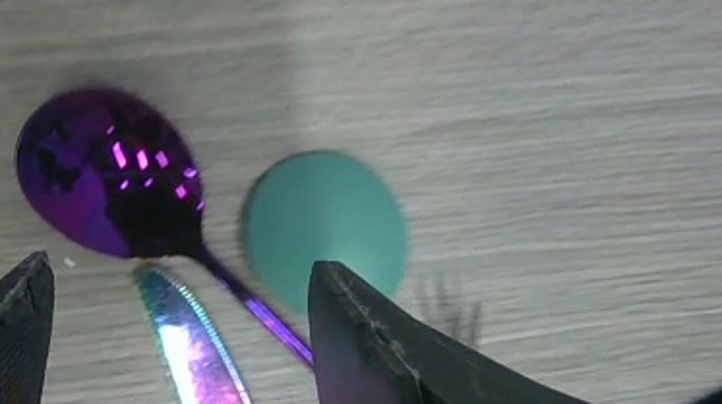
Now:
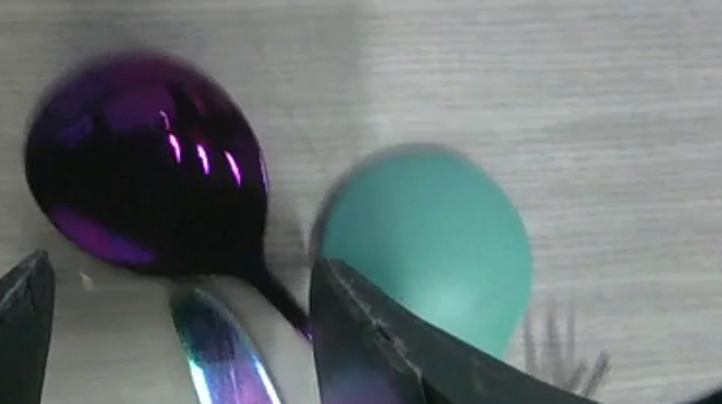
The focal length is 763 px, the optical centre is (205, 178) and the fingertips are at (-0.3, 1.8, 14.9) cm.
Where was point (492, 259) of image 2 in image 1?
[378, 238]
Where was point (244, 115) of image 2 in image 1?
[180, 133]
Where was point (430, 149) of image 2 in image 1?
[327, 153]
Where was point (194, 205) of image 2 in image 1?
[148, 203]
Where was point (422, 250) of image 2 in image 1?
[325, 232]
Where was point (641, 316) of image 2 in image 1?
[513, 278]
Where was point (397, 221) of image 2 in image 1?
[304, 210]
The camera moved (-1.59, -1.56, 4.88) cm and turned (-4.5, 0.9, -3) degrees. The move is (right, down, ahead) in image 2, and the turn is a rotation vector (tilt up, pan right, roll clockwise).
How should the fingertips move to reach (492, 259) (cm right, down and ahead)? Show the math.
In image 1: (378, 238)
Lens distortion: small
Without the rotation = (378, 238) rotated by (4.5, -0.9, 3) degrees = (363, 186)
Shift in x = 363 - 492 = -129 px
Pixels from centre = 363 - 205 = 158 px
Depth = (focal length * move right - pixels from centre * move ahead) / shift = (763 * (-1.59) - 158 * 4.88) / (-129) = (-1213.17 - 771.04) / (-129) = -1984.21 / (-129) = 15.4 cm
Right of the camera = (x - centre x) * depth / focal length = (492 - 205) * 15.4 / 763 = 5.8 cm
Down from the camera = (y - centre y) * depth / focal length = (259 - 178) * 15.4 / 763 = 1.6 cm
Offset = (right, down, depth) - fingertips = (5.8, 1.6, 15.4) - (-0.3, 1.8, 14.9) = (6.1, -0.2, 0.5) cm
Would closing now pinch that exact spot? no
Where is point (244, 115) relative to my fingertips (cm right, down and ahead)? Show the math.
In image 1: (180, 133)
Lens distortion: small
Without the rotation = (180, 133) rotated by (4.5, -0.9, 3) degrees = (172, 71)
Shift in x = 172 - 244 = -72 px
Pixels from centre = 172 - 205 = -33 px
Depth = (focal length * move right - pixels from centre * move ahead) / shift = (763 * (-1.59) - (-33) * 4.88) / (-72) = (-1213.17 - (-161.04)) / (-72) = -1052.13 / (-72) = 14.6 cm
Right of the camera = (x - centre x) * depth / focal length = (244 - 205) * 14.6 / 763 = 0.7 cm
Down from the camera = (y - centre y) * depth / focal length = (115 - 178) * 14.6 / 763 = -1.2 cm
Offset = (right, down, depth) - fingertips = (0.7, -1.2, 14.6) - (-0.3, 1.8, 14.9) = (1.0, -3.0, -0.3) cm
Would closing now pinch that exact spot? no
